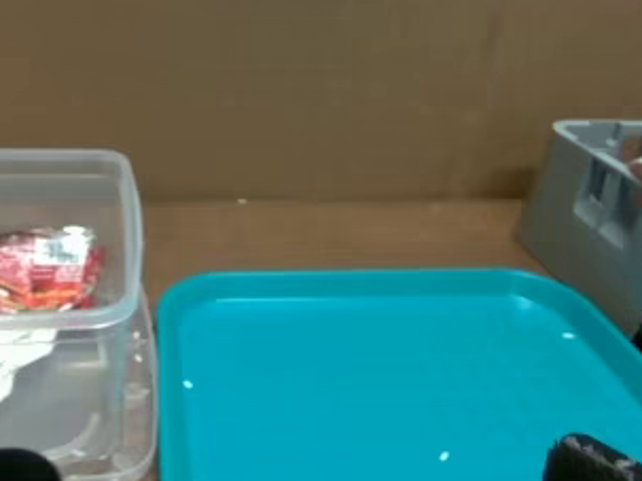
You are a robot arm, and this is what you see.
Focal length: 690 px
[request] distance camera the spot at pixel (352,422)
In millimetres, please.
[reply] about 396mm
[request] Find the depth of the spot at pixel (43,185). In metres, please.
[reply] about 0.421m
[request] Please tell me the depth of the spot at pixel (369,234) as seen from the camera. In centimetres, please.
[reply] about 60.5cm
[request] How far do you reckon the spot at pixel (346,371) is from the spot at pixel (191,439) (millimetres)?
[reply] about 110mm
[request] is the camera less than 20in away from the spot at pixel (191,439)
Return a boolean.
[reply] true
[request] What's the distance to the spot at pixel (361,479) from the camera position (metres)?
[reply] about 0.360m
